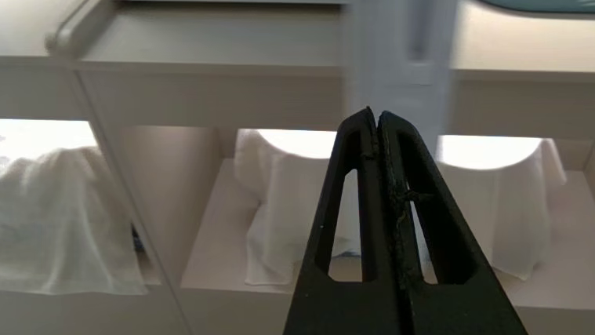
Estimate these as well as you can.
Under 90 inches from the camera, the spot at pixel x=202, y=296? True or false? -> true
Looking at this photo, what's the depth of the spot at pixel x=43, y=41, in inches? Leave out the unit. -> 24.1
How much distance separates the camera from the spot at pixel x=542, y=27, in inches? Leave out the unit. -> 23.0
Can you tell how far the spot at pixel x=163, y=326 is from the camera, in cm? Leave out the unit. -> 106.6
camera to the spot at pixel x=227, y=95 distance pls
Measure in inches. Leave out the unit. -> 23.7
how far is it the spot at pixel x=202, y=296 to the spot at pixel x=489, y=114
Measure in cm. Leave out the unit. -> 63.4
